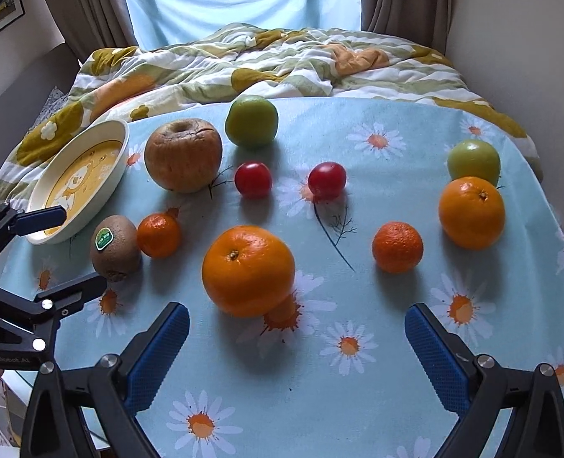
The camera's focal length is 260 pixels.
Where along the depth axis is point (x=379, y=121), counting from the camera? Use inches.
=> 10.3 in
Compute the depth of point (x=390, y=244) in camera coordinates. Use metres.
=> 0.155 m
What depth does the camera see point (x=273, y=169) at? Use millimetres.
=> 236 mm
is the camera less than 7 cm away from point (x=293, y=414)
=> no
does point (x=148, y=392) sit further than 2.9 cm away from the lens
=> yes
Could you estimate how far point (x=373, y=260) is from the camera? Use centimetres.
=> 18.0 cm
